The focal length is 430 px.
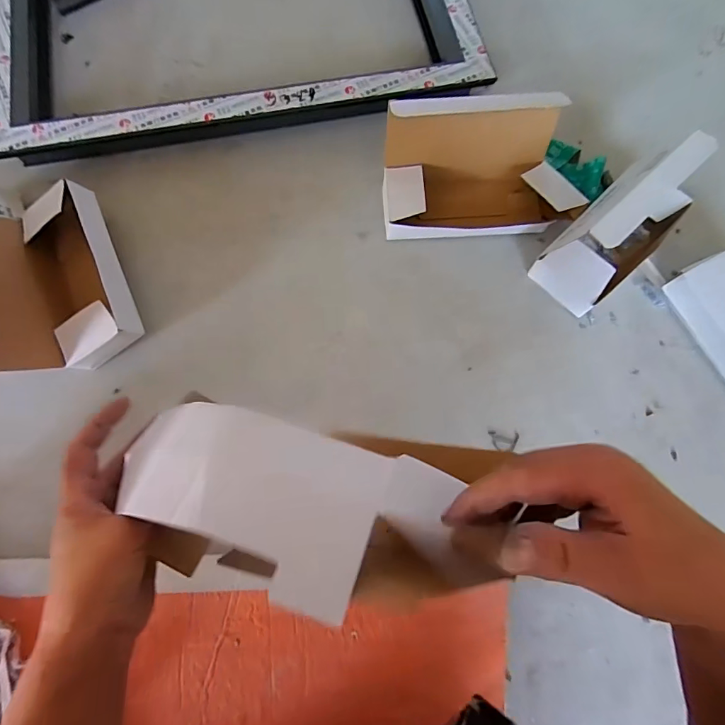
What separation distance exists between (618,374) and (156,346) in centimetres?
60.8

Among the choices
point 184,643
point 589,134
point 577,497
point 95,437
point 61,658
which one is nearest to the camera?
point 577,497

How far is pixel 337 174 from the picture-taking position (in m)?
0.63

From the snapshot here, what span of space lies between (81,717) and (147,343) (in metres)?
0.41

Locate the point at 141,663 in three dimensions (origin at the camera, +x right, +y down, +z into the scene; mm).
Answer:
(-222, 302, 434)

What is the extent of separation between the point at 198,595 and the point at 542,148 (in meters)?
0.69

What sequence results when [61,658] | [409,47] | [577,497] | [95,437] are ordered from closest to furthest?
1. [577,497]
2. [61,658]
3. [95,437]
4. [409,47]

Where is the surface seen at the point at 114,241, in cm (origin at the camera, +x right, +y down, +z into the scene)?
(-32.5, -15.8, 56.5)

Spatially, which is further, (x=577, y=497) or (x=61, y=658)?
(x=61, y=658)

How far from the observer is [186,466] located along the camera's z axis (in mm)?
271

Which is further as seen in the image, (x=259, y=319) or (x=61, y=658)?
(x=259, y=319)

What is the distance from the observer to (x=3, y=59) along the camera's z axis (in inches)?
23.68

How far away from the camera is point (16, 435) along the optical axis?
1.722 ft

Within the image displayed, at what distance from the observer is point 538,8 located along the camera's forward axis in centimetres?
76.7

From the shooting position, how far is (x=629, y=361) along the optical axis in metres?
0.58

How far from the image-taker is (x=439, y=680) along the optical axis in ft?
1.44

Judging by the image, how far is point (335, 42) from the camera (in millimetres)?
792

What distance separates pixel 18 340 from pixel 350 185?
1.490 ft

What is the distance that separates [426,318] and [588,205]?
28.1 cm

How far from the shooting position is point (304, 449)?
0.28 meters

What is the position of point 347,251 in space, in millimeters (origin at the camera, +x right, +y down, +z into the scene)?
(-20, -154, 599)

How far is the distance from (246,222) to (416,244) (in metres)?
0.24

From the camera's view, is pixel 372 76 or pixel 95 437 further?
pixel 372 76
